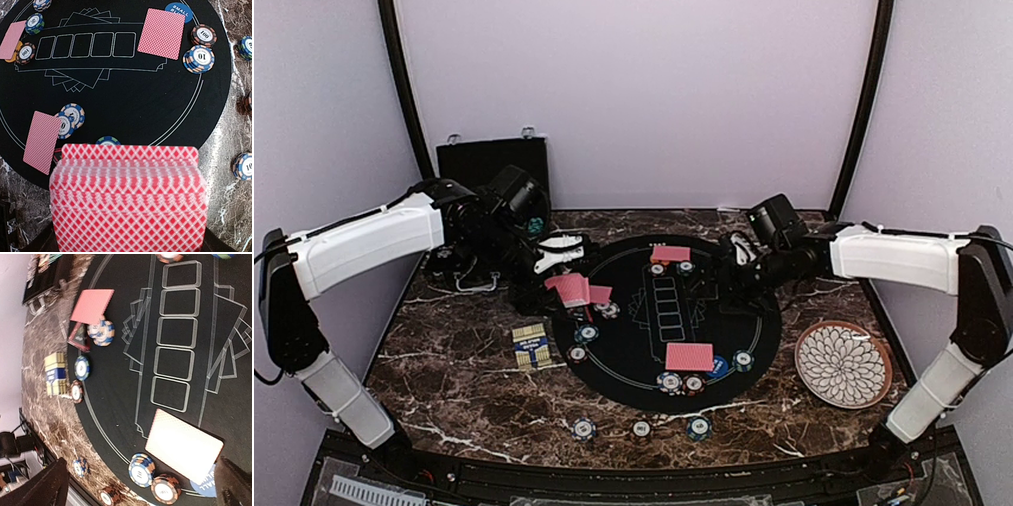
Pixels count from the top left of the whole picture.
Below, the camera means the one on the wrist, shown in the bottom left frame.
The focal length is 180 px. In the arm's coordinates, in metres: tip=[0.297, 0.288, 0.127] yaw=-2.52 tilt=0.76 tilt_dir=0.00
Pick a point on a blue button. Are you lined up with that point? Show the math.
Blue button: pixel (206, 485)
Going straight down, the gripper lands at: (205, 426)
Error right in the image ≈ 0.010 m
Error up in the image ≈ -0.071 m
Image right, in the arm's axes = (cos(yaw), sin(yaw)) = (cos(-2.52), sin(-2.52)) = (-0.813, -0.582)
Image up, in the arm's axes = (-sin(yaw), cos(yaw)) = (0.582, -0.813)
Move = error right × image right + error up × image up = 0.010 × (-0.813, -0.582) + (-0.071) × (0.582, -0.813) = (-0.049, 0.052) m
New position = tip + move = (0.297, 0.288) + (-0.049, 0.052) = (0.248, 0.340) m
Distance to move = √((-0.049)² + 0.052²) = 0.071 m
Lined up (within 0.02 m)? 0.071 ≥ 0.02, so no
